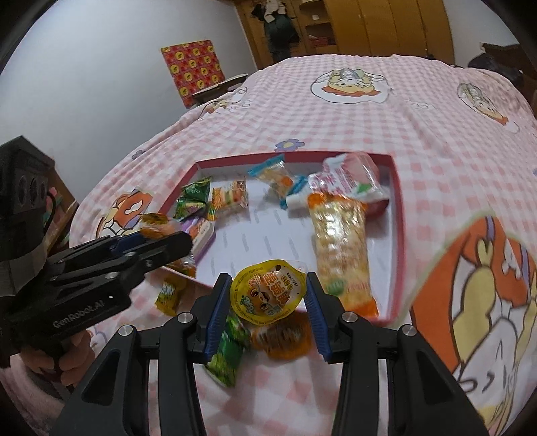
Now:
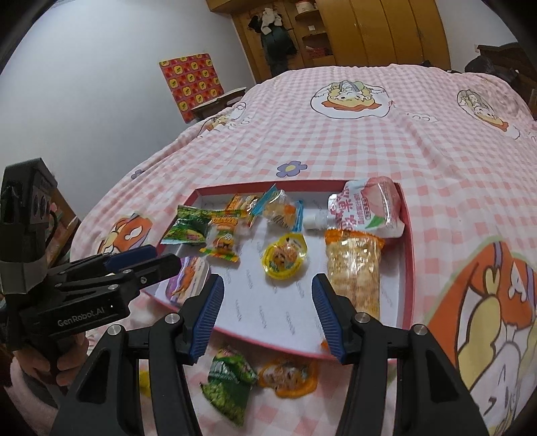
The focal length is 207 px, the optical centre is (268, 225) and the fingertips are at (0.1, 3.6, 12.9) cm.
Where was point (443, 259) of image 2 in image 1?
[434, 228]
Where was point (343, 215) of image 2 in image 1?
[328, 187]
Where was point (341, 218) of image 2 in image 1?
[327, 190]
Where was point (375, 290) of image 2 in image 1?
[363, 251]
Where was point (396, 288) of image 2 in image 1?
[388, 250]
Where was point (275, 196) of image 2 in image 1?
[272, 164]
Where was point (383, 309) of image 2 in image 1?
[373, 271]
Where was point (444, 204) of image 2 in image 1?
[436, 179]
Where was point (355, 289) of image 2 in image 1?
[343, 250]
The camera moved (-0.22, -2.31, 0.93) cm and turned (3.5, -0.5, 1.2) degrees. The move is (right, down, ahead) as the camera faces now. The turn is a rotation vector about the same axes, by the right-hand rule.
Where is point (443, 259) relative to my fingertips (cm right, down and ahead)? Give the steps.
Match in image 1: (434, 228)
Lens distortion: too large to triangulate
Estimated depth ≈ 13.9 cm
Right of the camera ≈ 16.1 cm
Down from the camera ≈ 3.1 cm
Offset = (right, down, depth) - fingertips = (16.1, 3.1, 13.9) - (0.1, 3.6, 12.9) = (16.0, -0.5, 1.0) cm
If I closed now, would that point be between the fingertips? no
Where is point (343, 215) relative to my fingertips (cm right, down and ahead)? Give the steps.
Match in image 1: (328, 187)
Lens distortion: too large to triangulate
Estimated depth ≈ 18.4 cm
Right of the camera ≈ 7.0 cm
Down from the camera ≈ -1.0 cm
Offset = (right, down, depth) - fingertips = (7.0, -1.0, 18.4) - (0.1, 3.6, 12.9) = (6.9, -4.6, 5.5) cm
If I closed now, would that point be between the fingertips? no
